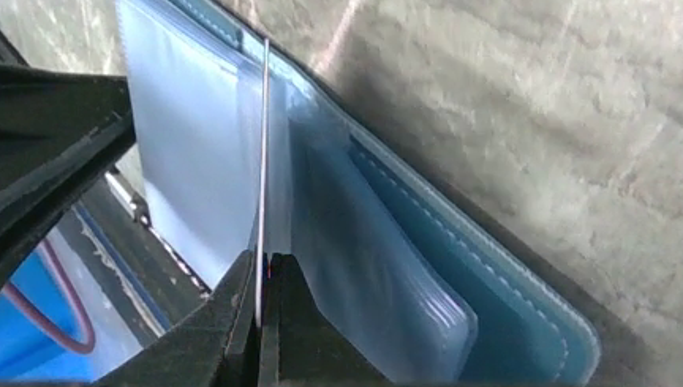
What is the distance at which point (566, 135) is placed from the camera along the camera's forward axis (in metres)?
0.101

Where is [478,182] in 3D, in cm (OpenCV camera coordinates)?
(2.3, -0.2, 11.9)

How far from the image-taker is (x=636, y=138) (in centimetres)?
9.2

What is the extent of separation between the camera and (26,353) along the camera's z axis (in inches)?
21.50

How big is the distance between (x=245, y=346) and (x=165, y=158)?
12.3 cm

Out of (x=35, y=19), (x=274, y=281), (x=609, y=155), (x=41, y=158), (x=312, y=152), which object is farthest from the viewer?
(x=35, y=19)

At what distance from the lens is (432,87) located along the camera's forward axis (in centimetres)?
11.9

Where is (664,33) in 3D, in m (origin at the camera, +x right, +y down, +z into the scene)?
(0.038, -0.019, 0.083)

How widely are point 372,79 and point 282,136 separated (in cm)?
3.2

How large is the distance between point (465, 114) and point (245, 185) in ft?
0.238

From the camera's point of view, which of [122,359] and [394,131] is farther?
[122,359]

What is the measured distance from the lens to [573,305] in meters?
0.113

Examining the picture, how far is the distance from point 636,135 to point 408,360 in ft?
0.229

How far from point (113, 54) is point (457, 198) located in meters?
0.166

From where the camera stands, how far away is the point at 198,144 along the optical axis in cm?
18.3

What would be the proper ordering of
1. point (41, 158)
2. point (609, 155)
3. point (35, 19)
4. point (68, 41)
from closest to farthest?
point (609, 155) → point (41, 158) → point (68, 41) → point (35, 19)

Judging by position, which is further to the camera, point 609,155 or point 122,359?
point 122,359

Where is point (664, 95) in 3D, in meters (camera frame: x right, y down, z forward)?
(0.040, -0.012, 0.087)

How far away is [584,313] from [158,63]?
0.411ft

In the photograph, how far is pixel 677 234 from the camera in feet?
0.306

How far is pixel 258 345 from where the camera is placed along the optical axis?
9.3 centimetres

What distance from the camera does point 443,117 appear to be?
11.9 cm

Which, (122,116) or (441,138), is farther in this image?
(122,116)
